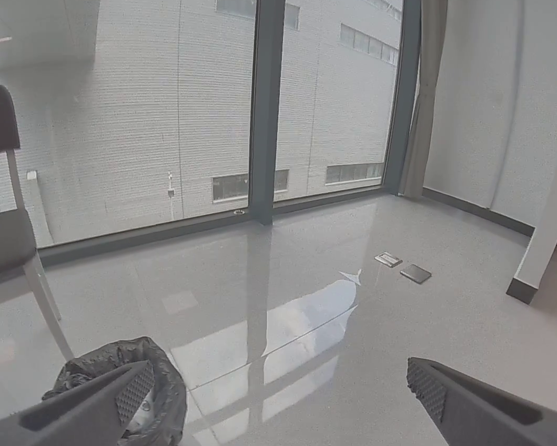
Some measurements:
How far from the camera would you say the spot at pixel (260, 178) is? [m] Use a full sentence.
In this image, the depth of the spot at pixel (260, 178) is roughly 1.583 m.
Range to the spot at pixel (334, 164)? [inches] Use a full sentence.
Looking through the camera, the spot at pixel (334, 164) is about 80.8 in away.
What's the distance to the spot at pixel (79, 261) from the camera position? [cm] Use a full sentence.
Seen from the camera, the spot at pixel (79, 261) lies at a depth of 109.5 cm.
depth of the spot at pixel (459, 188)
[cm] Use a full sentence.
Seen from the camera, the spot at pixel (459, 188) lies at a depth of 220.6 cm.
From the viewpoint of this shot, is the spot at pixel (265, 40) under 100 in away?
yes
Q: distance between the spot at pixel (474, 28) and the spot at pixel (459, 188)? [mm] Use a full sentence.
Between the spot at pixel (474, 28) and the spot at pixel (459, 188), the distance is 1434 mm.
